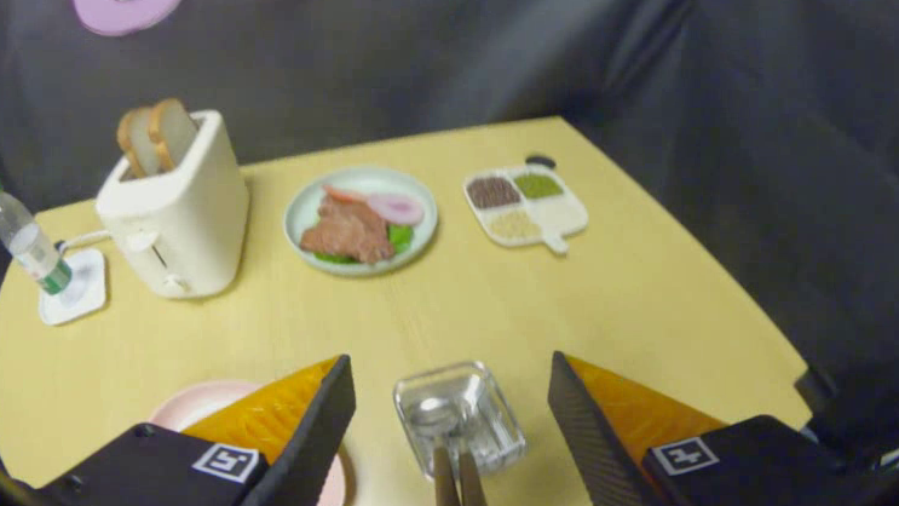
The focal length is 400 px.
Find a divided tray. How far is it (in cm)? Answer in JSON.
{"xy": [525, 207], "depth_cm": 58.1}
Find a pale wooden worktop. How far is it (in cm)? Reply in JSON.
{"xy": [522, 304], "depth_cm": 45.0}
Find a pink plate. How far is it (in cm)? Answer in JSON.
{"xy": [207, 403], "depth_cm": 27.8}
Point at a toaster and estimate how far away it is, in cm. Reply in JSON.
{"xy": [177, 213], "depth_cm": 31.7}
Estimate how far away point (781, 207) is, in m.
0.641
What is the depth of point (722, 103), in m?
0.712
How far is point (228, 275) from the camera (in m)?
0.406
